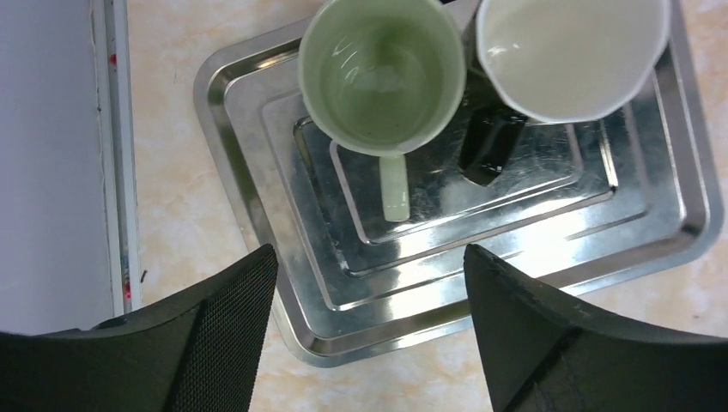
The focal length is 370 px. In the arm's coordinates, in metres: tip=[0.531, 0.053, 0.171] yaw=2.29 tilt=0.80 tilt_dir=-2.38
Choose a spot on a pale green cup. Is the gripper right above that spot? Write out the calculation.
Pale green cup: at (383, 55)
Going straight down, the gripper lands at: (377, 217)
Gap right in the image: about 0.004 m
Gap up in the image: about 0.120 m
Image right, in the arm's axes = (cos(yaw), sin(yaw)) = (cos(2.29), sin(2.29)) = (-0.659, 0.752)
Image up, in the arm's axes = (-sin(yaw), cos(yaw)) = (-0.752, -0.659)
Move = gap right * image right + gap up * image up = 0.004 * (-0.659, 0.752) + 0.120 * (-0.752, -0.659) = (-0.093, -0.076) m
New position = tip + move = (0.531, 0.053) + (-0.093, -0.076) = (0.438, -0.023) m
Length of the move = sqrt((-0.093)^2 + (-0.076)^2) = 0.120 m
Lined up (within 0.02 m)? 0.120 >= 0.02, so no
